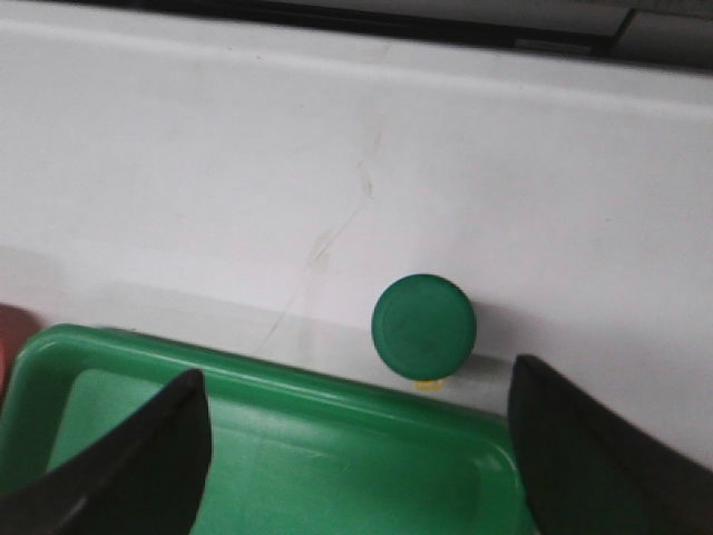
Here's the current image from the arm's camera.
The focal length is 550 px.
depth reading for the green button:
20 cm
the green button grip opening:
4 cm
